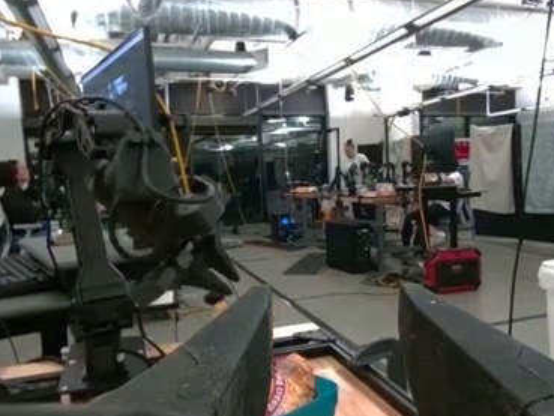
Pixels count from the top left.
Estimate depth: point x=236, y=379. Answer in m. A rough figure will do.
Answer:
Point x=236, y=379 sits about 0.07 m away.
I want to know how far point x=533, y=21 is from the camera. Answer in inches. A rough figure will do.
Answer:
That's 209 in.
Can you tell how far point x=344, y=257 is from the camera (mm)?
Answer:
Depth: 4941 mm.
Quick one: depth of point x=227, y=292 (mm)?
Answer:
Around 627 mm.
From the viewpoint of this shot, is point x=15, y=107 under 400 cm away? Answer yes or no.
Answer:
no
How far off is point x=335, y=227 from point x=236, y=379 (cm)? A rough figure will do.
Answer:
Just about 498 cm.
